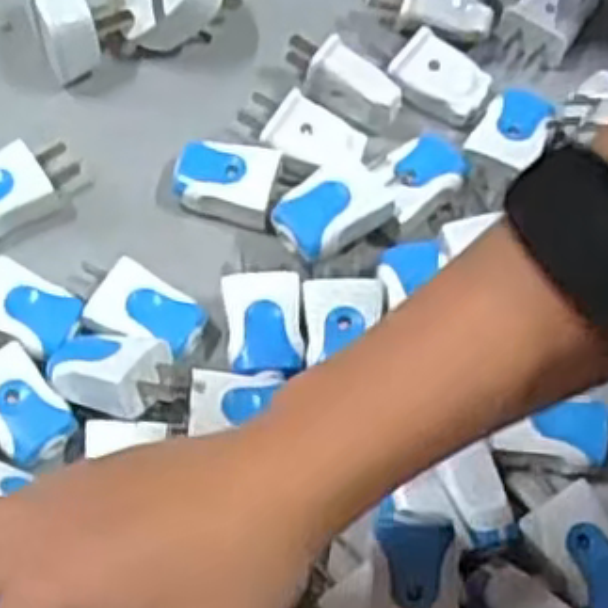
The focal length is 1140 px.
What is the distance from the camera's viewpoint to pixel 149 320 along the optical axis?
443 mm

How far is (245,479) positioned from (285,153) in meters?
0.222

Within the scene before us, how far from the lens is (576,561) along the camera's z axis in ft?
1.342

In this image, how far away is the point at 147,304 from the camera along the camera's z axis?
1.457ft

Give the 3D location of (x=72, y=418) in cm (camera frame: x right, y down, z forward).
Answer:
(-8.8, 4.4, 42.7)

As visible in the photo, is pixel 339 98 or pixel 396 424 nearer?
pixel 396 424

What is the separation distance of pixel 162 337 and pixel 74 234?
6.9cm

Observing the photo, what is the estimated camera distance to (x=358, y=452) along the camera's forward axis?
0.931 ft

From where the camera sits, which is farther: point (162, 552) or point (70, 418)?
point (70, 418)

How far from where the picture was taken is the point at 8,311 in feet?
1.442

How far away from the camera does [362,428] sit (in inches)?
11.22

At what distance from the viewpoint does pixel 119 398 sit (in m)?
0.418

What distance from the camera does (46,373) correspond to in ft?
1.436

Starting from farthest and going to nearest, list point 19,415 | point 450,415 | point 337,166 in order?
point 337,166 → point 19,415 → point 450,415

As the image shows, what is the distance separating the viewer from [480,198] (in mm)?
497

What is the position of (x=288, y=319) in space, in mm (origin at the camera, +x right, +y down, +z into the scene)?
(-6, 6, 446)

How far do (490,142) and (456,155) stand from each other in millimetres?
15

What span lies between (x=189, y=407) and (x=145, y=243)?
0.083 meters

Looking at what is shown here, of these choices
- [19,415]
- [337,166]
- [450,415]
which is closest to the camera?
[450,415]

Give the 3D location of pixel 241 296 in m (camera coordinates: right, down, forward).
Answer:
(-0.025, -0.003, 0.450)

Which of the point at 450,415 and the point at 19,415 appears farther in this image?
the point at 19,415
